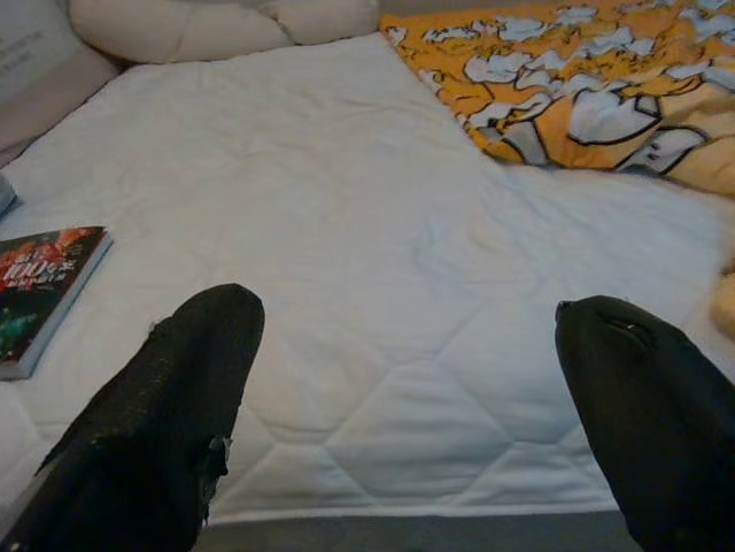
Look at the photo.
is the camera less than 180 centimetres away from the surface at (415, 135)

Yes

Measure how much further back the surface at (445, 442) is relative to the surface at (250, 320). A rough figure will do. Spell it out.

Twenty-nine centimetres

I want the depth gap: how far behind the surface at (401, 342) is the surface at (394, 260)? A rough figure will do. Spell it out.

Eight centimetres

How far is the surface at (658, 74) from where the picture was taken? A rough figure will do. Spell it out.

Sixty centimetres

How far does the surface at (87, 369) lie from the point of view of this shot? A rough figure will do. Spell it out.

Forty-two centimetres

